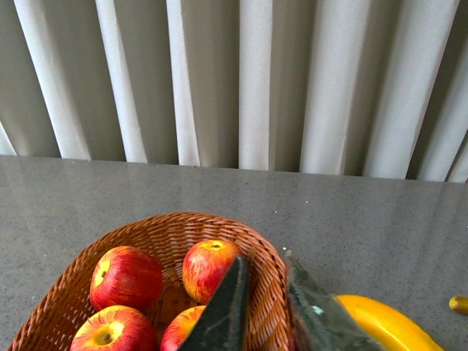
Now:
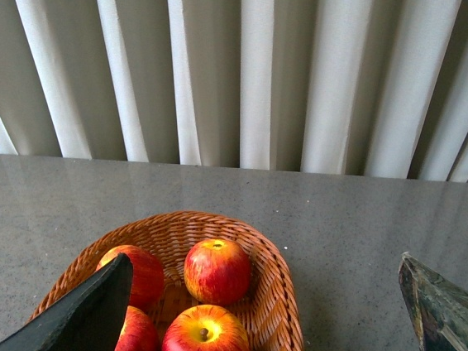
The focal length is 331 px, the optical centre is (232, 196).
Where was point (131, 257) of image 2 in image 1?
[129, 258]
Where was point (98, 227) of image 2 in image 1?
[97, 228]
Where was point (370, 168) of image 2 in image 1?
[369, 169]
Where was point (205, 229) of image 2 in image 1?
[204, 230]
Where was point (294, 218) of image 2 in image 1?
[293, 218]
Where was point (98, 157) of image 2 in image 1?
[97, 158]
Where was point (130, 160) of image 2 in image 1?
[129, 161]
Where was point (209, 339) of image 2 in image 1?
hidden
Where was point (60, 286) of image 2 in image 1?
[59, 287]
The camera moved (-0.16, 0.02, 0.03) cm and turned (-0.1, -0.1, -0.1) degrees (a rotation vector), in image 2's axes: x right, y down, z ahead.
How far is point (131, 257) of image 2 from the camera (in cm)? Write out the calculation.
In image 1: (129, 258)
Lens distortion: small
Corrected for the turn = (129, 258) rotated by (0.1, 0.1, 0.1) degrees = (130, 257)
Disparity in x = 130 - 131 = -1 px, too small to triangulate
Estimated depth ≈ 33.2 cm
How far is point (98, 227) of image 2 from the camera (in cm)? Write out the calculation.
In image 1: (97, 228)
Lens distortion: small
Corrected for the turn = (97, 228) rotated by (0.1, 0.1, 0.1) degrees = (98, 227)
Disparity in x = 98 - 98 = 0 px, too small to triangulate
Estimated depth ≈ 53.5 cm
